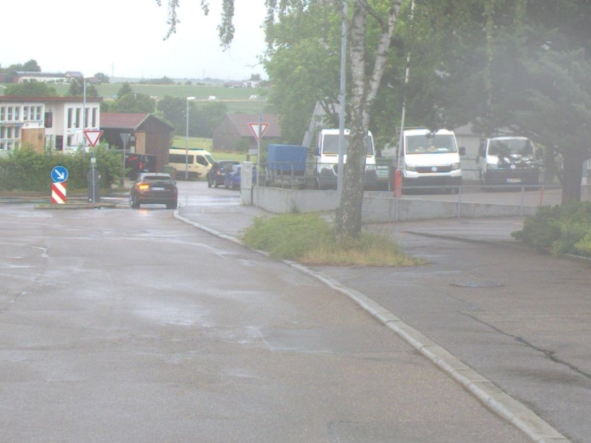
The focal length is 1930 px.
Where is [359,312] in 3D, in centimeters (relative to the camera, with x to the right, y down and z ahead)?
(73, 104, 2206)

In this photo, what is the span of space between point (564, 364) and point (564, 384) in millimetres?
1752

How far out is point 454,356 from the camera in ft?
53.5

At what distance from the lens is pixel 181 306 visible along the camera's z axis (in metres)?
22.3

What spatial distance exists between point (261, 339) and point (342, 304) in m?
4.79

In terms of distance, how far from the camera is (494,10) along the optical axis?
1326 inches

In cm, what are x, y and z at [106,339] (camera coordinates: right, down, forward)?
(-177, 111, 1818)

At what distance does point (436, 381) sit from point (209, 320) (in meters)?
6.18

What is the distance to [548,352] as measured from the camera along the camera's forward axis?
16.4 metres

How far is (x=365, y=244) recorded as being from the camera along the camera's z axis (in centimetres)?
3262

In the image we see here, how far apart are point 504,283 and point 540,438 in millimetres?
15666

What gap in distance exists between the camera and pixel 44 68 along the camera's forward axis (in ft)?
230

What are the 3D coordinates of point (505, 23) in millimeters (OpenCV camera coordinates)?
(3750, -3518, 34423)

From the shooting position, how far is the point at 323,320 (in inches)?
835

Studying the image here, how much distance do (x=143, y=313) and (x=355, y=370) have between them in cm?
607

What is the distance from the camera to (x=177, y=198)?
79.2m

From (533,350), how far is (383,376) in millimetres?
2144

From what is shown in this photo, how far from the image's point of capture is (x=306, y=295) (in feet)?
81.7
